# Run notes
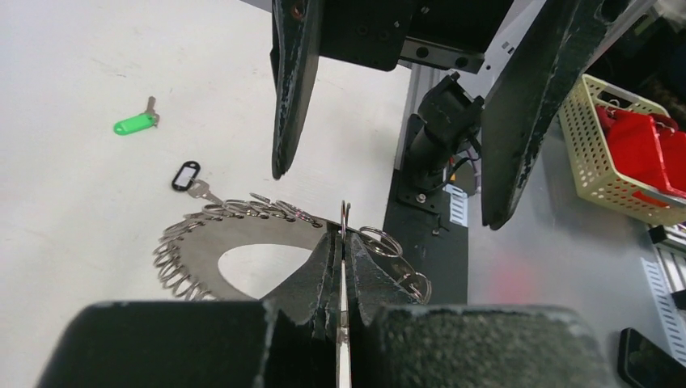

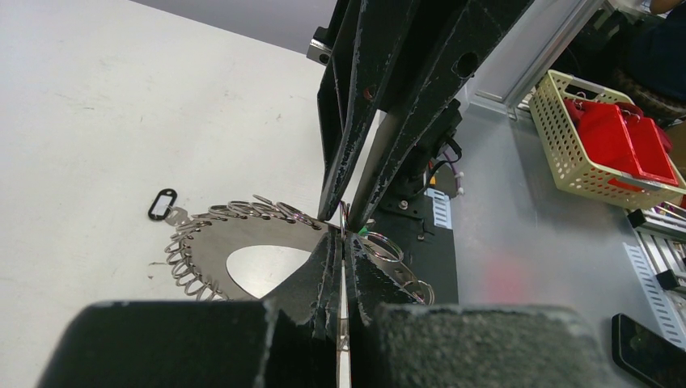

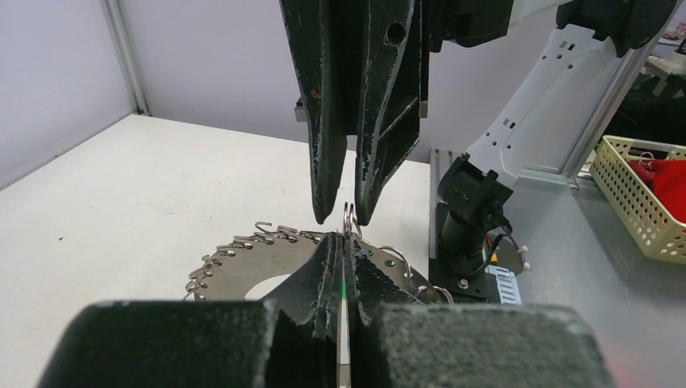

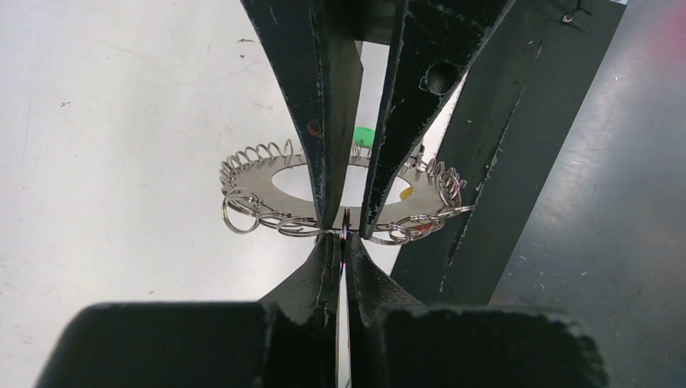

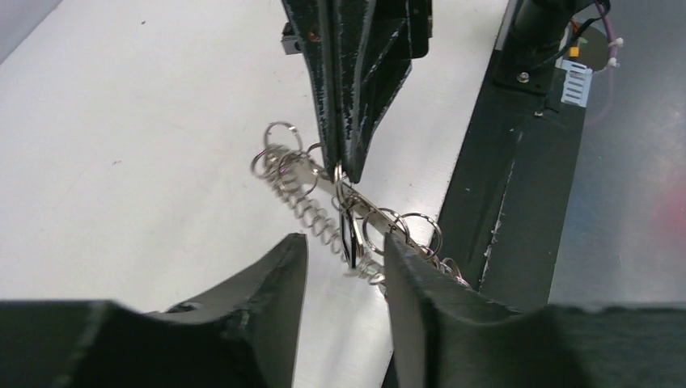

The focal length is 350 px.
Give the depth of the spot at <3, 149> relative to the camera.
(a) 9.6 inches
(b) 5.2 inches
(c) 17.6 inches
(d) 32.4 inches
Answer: (c) 17.6 inches
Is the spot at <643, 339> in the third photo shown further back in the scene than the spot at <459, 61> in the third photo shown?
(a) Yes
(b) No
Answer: (b) No
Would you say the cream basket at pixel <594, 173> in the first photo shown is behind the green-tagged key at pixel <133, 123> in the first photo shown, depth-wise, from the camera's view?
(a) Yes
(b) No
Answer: (a) Yes
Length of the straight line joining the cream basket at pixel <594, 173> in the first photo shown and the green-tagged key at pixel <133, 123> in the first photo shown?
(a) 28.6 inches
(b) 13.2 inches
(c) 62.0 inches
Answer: (a) 28.6 inches
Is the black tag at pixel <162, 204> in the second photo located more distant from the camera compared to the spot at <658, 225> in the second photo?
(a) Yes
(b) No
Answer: (b) No
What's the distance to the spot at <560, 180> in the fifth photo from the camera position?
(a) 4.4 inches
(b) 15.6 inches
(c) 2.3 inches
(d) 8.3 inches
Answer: (b) 15.6 inches
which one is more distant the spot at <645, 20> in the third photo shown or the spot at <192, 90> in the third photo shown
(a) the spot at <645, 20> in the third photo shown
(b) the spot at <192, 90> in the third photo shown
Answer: (b) the spot at <192, 90> in the third photo shown
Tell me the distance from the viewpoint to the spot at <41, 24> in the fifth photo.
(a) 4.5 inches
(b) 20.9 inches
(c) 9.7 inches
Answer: (b) 20.9 inches
